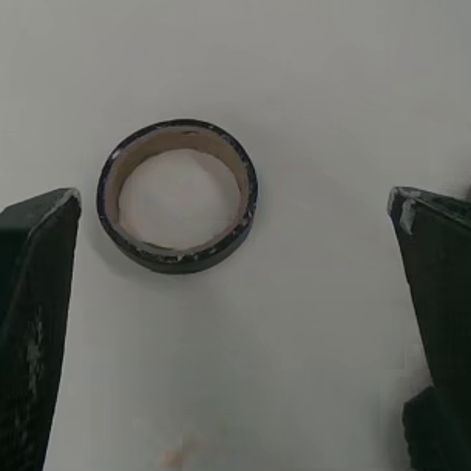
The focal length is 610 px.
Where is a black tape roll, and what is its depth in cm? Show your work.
Position in the image: (204, 138)
Edge pixels: (98, 196), (257, 196)
Apparent size = 257 − 98 = 159 px
Physical size ≈ 4.1 cm
Depth = focal length × physical size / apparent size = 610 × 4.1 / 159 = 15.7 cm
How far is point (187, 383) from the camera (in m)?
0.144
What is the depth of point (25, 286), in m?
0.071
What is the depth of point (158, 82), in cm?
18.2
